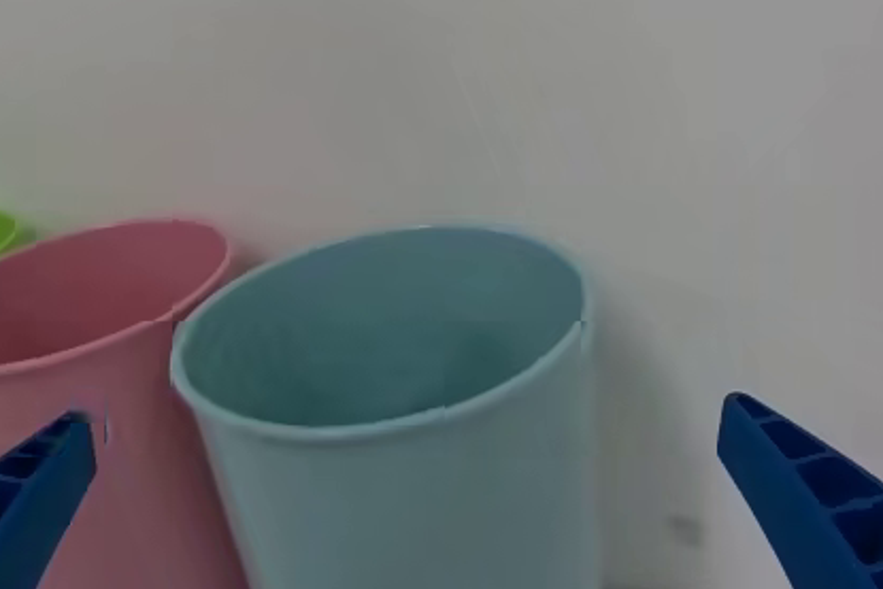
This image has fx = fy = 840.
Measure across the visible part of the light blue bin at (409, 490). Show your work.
Real span ≈ 13.9 cm
Edge pixels: (243, 554), (594, 542)
Span in pixels = √((594 − 243)² + (554 − 542)²) = 351 px
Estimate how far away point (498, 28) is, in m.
0.377
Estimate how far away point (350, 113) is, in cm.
42.4
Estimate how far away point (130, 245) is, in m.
0.483
